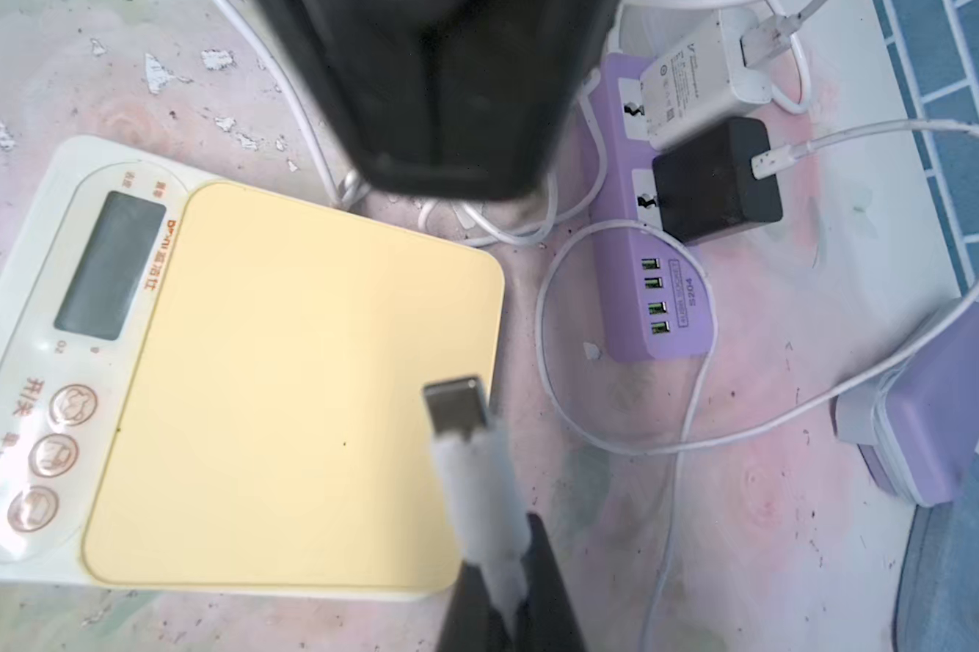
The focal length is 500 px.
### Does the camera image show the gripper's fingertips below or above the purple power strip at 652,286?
In the camera image, the gripper's fingertips are below the purple power strip at 652,286.

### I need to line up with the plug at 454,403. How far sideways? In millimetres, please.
Centering the tool tip on the plug at 454,403 calls for a sideways translation of 7 mm left.

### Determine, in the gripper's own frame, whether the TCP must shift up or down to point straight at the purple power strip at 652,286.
In the gripper's frame, the vertical direction toward the purple power strip at 652,286 is down.

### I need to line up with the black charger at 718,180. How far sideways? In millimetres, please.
Centering the tool tip on the black charger at 718,180 calls for a sideways translation of 105 mm right.

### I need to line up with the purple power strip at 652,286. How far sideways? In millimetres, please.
Centering the tool tip on the purple power strip at 652,286 calls for a sideways translation of 83 mm right.

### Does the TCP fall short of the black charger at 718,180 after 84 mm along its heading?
Yes

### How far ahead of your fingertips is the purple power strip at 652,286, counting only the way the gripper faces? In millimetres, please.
To be level with the purple power strip at 652,286, the gripper must still advance 168 mm.

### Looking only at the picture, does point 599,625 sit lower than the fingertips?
Yes.

